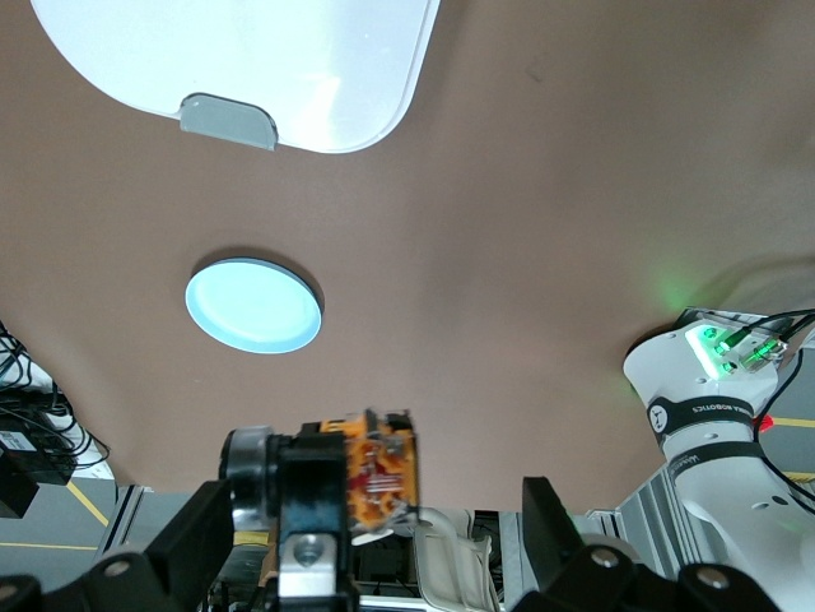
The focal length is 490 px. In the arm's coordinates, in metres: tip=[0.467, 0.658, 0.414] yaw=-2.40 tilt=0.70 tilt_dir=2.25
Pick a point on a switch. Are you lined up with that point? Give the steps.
Switch: at (372, 477)
Spot straight below the gripper: (414, 45)
Gap right in the image ≈ -0.005 m
Gap up in the image ≈ -0.023 m
Image right, in the arm's axes = (cos(yaw), sin(yaw)) = (cos(-2.40), sin(-2.40)) = (-0.737, -0.675)
Image up, in the arm's axes = (-sin(yaw), cos(yaw)) = (0.675, -0.737)
Move = gap right × image right + gap up × image up = -0.005 × (-0.737, -0.675) + (-0.023) × (0.675, -0.737) = (-0.012, 0.020) m
Goal = tip + move = (0.467, 0.658) + (-0.012, 0.020) = (0.455, 0.678) m
Length of the move = √((-0.012)² + 0.020²) = 0.023 m
Lined up (within 0.02 m)? 0.023 ≥ 0.02, so no
